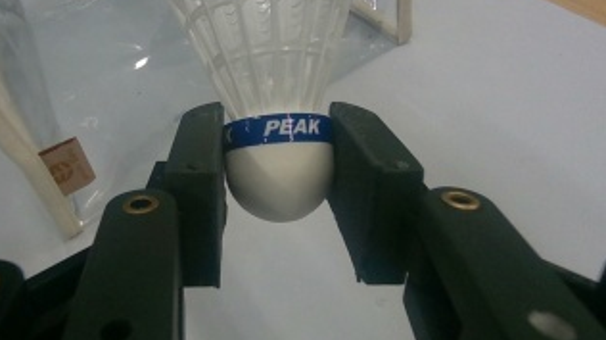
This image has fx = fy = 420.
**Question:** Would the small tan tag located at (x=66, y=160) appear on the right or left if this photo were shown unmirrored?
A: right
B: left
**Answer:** B: left

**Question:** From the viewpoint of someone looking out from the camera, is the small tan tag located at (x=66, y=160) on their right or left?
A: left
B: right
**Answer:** A: left

